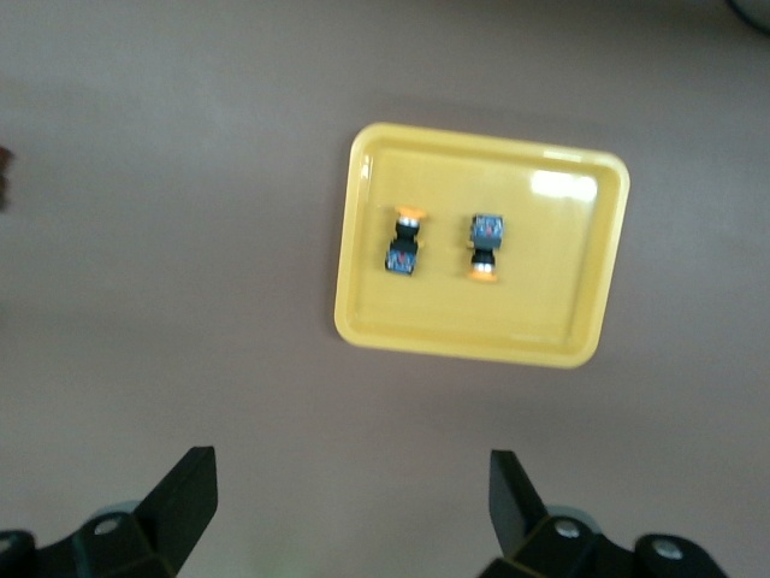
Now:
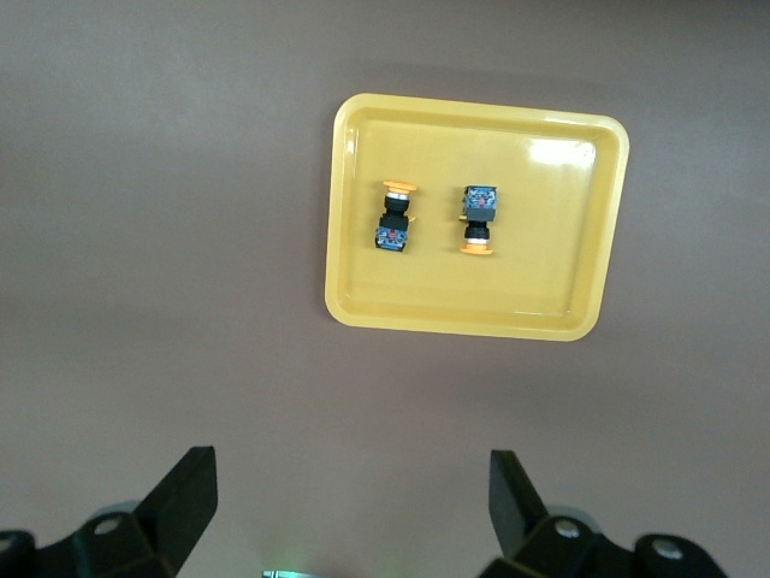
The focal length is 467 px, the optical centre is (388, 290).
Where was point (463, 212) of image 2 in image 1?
[471, 240]
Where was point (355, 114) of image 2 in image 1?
[371, 143]
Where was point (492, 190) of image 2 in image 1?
[499, 220]
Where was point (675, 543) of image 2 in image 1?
on the gripper
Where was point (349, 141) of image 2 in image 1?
[364, 168]
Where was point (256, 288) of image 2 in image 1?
[267, 305]
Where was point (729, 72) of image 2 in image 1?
[724, 118]
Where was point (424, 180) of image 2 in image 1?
[434, 207]
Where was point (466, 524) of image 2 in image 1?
[462, 546]
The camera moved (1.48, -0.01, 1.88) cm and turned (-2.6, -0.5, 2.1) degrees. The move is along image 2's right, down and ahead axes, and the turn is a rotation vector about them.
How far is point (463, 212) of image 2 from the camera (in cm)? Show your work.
In image 1: (471, 240)
Lens distortion: small
With the camera's turn undone = (471, 240) rotated by (2.6, 0.5, -2.1) degrees = (473, 215)
Disparity in x = 473 - 463 = 10 px
Pixels from centre = 473 - 388 = 85 px
Depth = (focal length × move right - pixels from centre × move ahead) / disparity = (467 × 1.48 - 85 × 1.88) / 10 = (691.16 - 159.8) / 10 = 531.36 / 10 = 53.1 cm
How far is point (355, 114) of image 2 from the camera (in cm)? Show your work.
In image 1: (371, 143)
Lens distortion: small
With the camera's turn undone = (371, 143) rotated by (2.6, 0.5, -2.1) degrees = (369, 120)
Disparity in x = 369 - 355 = 14 px
Pixels from centre = 369 - 388 = -19 px
Depth = (focal length × move right - pixels from centre × move ahead) / disparity = (467 × 1.48 - (-19) × 1.88) / 14 = (691.16 - (-35.72)) / 14 = 726.88 / 14 = 51.9 cm
